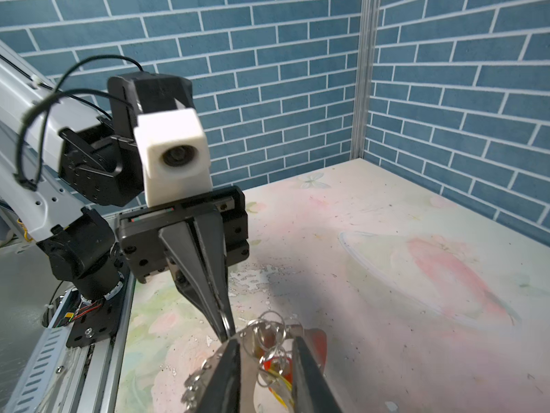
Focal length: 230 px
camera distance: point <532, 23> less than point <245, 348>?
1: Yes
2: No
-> 2
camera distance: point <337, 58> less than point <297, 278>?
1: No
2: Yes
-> 1
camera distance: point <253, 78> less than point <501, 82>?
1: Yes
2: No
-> 2
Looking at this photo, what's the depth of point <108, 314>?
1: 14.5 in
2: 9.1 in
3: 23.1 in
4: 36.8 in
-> 1
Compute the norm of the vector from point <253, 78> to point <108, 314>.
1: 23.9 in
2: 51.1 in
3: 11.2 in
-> 1
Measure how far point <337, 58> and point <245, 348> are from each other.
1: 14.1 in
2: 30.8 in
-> 2
